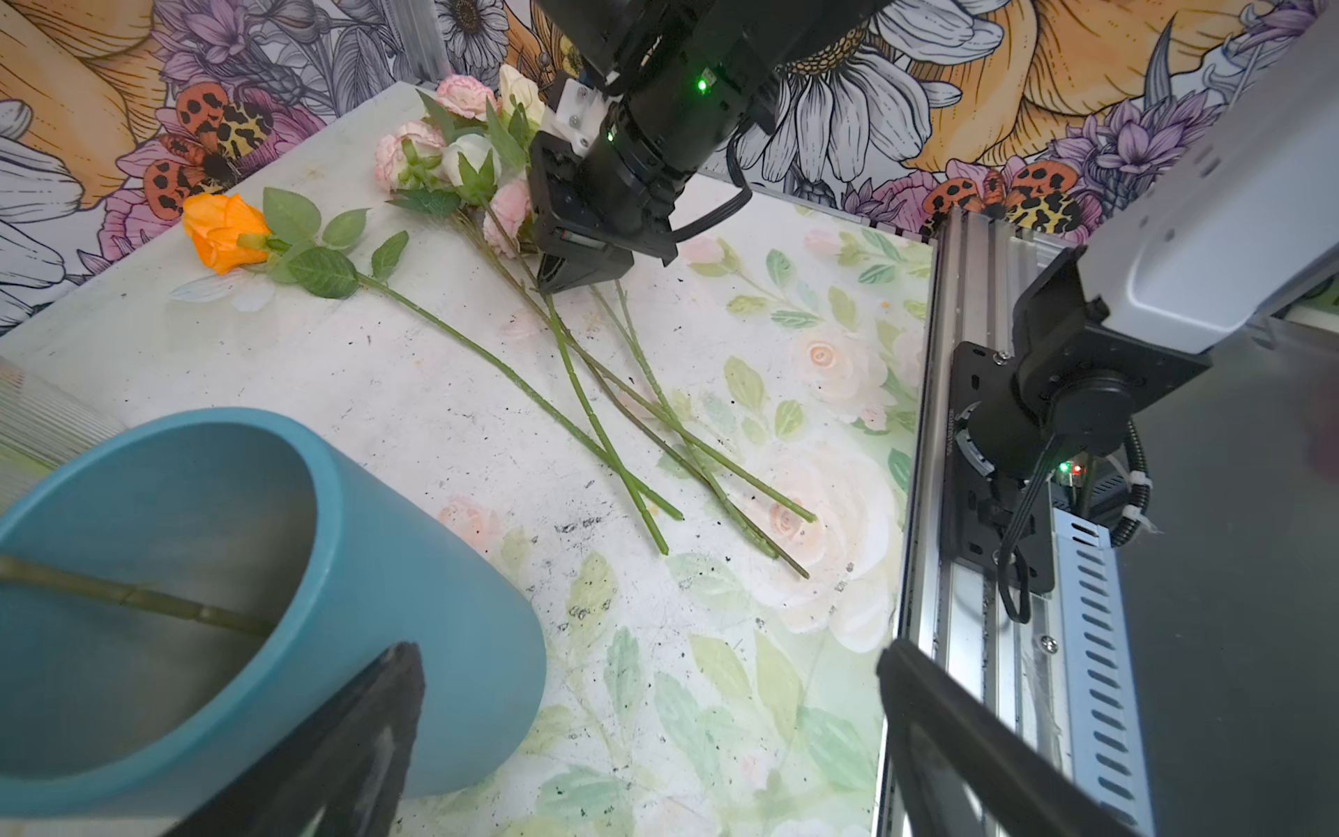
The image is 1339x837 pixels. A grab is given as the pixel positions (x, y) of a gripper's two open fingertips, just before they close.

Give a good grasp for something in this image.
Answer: [[365, 264], [428, 268]]

